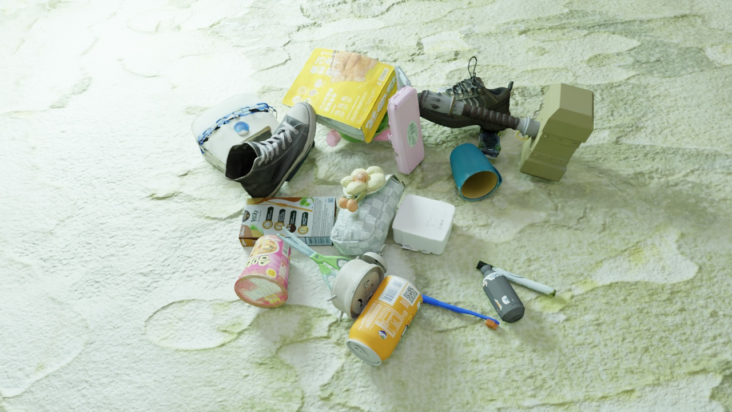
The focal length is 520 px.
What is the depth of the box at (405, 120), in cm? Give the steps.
Edges: (396, 66), (409, 173)
True size ≈ 22.7 cm
Size in pixels = √((409 − 396)² + (173 − 66)²) = 108 px
Distance from the camera = focal length × true size / size in pixels = 520 × 22.7 / 108 = 109.3 cm
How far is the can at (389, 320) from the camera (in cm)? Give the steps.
Edges: (410, 282), (359, 358)
True size ≈ 15.7 cm
Size in pixels = √((410 − 359)² + (358 − 282)²) = 92 px
Distance from the camera = focal length × true size / size in pixels = 520 × 15.7 / 92 = 88.7 cm
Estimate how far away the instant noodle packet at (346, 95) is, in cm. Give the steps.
Edges: (299, 72), (387, 121)
True size ≈ 22.1 cm
Size in pixels = √((387 − 299)² + (121 − 72)²) = 101 px
Distance from the camera = focal length × true size / size in pixels = 520 × 22.1 / 101 = 113.8 cm
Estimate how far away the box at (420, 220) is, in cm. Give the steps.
Edges: (393, 219), (450, 232)
True size ≈ 11.6 cm
Size in pixels = √((450 − 393)² + (232 − 219)²) = 58 px
Distance from the camera = focal length × true size / size in pixels = 520 × 11.6 / 58 = 104.0 cm
